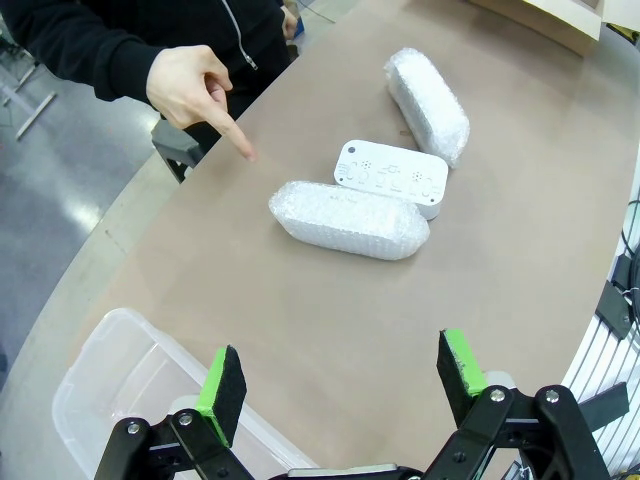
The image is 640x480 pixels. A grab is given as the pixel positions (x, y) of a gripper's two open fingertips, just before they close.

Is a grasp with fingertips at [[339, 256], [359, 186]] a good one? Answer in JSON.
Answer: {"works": true}

